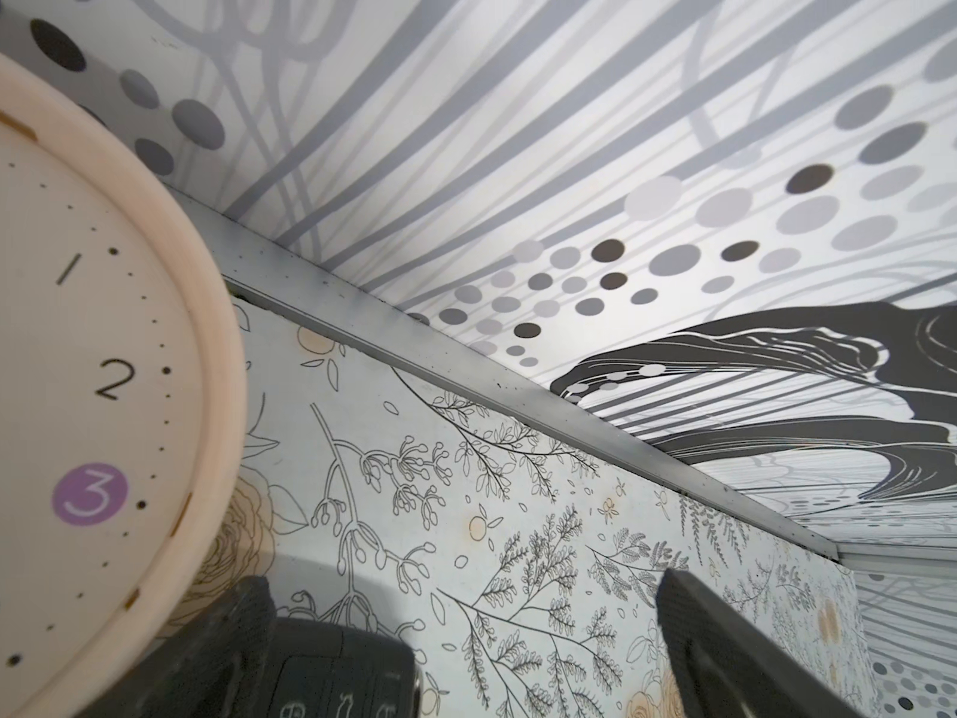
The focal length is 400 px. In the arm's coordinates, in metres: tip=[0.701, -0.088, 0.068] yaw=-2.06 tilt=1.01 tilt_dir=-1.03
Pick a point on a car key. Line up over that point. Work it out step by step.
Car key: at (338, 674)
Going straight down, the gripper lands at: (356, 569)
Offset right in the picture ≈ -0.012 m
Offset up in the picture ≈ -0.021 m
Picture right, in the arm's axes = (cos(yaw), sin(yaw)) = (cos(-2.06), sin(-2.06)) = (-0.470, -0.883)
Picture up, in the arm's axes = (-sin(yaw), cos(yaw)) = (0.883, -0.470)
Move = offset right · picture right + offset up · picture up = -0.012 · (-0.470, -0.883) + (-0.021) · (0.883, -0.470) = (-0.013, 0.020) m
Goal = tip + move = (0.701, -0.088) + (-0.013, 0.020) = (0.688, -0.068) m
Length of the move = √((-0.013)² + 0.020²) = 0.024 m
Already lined up (within 0.02 m)? 0.024 ≥ 0.02, so no
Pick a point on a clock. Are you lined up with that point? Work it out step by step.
Clock: at (33, 372)
Going straight down, the gripper lands at: (356, 569)
Offset right in the picture ≈ -0.085 m
Offset up in the picture ≈ 0.040 m
Picture right, in the arm's axes = (cos(yaw), sin(yaw)) = (cos(-2.06), sin(-2.06)) = (-0.470, -0.883)
Picture up, in the arm's axes = (-sin(yaw), cos(yaw)) = (0.883, -0.470)
Move = offset right · picture right + offset up · picture up = -0.085 · (-0.470, -0.883) + 0.040 · (0.883, -0.470) = (0.075, 0.056) m
Goal = tip + move = (0.701, -0.088) + (0.075, 0.056) = (0.776, -0.032) m
Length of the move = √(0.075² + 0.056²) = 0.094 m
Lined up (within 0.02 m)? 0.094 ≥ 0.02, so no
